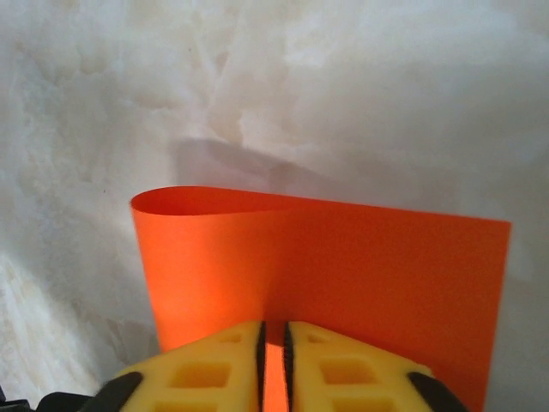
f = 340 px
[INFO] sensor-to-spot at pixel (217,381) distance: 0.071 metres
[INFO] sensor-to-spot at pixel (32,305) distance: 0.216 metres
[INFO] sensor-to-spot at pixel (338,245) distance: 0.079 metres
[INFO] sensor-to-spot at pixel (89,60) distance: 0.128 metres
[INFO] sensor-to-spot at pixel (61,115) distance: 0.149 metres
